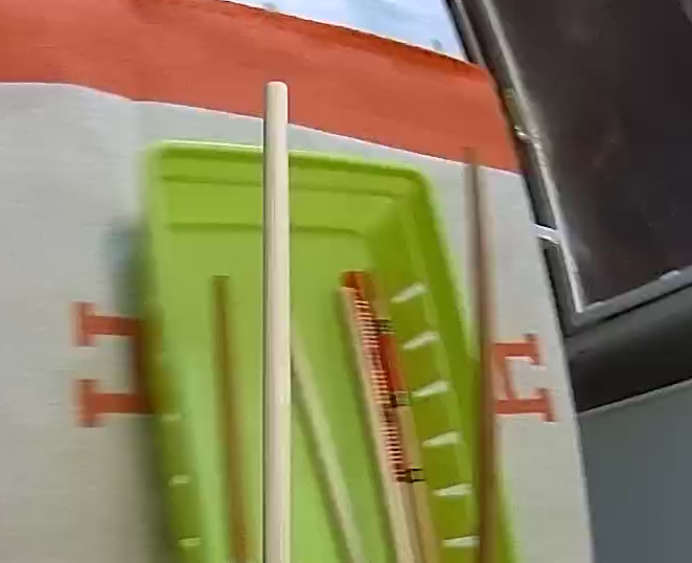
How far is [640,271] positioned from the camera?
659mm

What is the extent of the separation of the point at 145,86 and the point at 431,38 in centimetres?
20.7

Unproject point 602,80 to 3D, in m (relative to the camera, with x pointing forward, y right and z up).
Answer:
(0.721, 0.313, 0.256)

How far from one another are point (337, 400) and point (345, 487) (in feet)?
0.112

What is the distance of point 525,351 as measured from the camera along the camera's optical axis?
0.311 m

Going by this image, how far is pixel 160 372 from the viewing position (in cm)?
19.6

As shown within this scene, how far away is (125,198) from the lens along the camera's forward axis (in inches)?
9.44

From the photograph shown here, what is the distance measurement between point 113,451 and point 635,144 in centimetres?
66.8

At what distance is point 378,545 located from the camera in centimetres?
23.3

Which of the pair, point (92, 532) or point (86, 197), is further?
point (86, 197)

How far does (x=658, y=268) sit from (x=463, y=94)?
39.0 cm

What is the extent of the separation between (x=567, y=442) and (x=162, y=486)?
19.9cm

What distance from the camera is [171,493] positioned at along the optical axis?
19.5 cm

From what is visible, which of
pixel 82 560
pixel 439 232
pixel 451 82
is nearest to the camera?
pixel 82 560

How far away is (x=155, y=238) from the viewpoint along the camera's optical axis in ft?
0.627

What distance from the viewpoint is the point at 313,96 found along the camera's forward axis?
12.38 inches

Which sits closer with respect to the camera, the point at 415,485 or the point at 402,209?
the point at 415,485

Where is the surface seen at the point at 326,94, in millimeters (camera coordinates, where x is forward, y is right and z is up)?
(319, -8, 96)

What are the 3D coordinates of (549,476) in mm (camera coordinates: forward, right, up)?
(288, 99, -89)

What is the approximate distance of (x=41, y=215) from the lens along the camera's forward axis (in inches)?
8.63

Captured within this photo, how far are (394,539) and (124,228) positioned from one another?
15.8 cm

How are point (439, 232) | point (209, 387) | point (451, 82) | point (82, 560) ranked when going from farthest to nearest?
point (451, 82), point (439, 232), point (209, 387), point (82, 560)

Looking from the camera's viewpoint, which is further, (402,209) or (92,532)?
(402,209)
